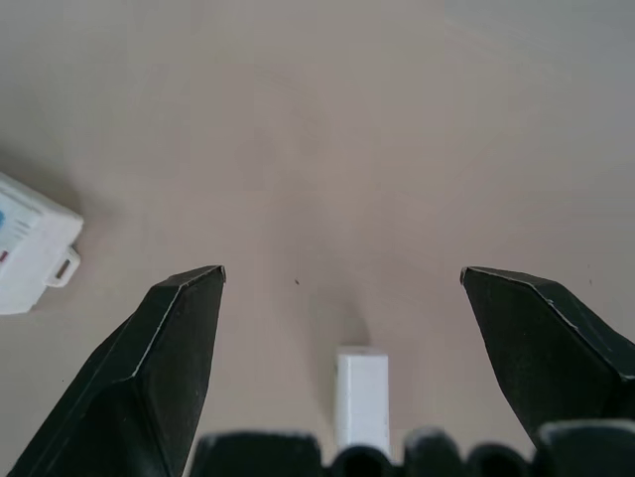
Q1. Point (201,344) from point (368,315), distance? Report lengths in cm.
A1. 13.6 cm

Q2. Which lies at the greater depth: point (532,310) or point (125,208)?
A2. Point (125,208)

Q3. the depth at point (201,344)? Report lengths in cm.
A3. 8.4 cm

Q4. Work out which of point (506,272) and point (368,315) is closer to the camera.
A4. Point (506,272)

Q5. Need depth of point (596,350) from the camera. Report lengths in cm.
A5. 6.1 cm

Q6. For this image, determine the depth of point (86,201). Report lengths in cm.
A6. 21.8 cm

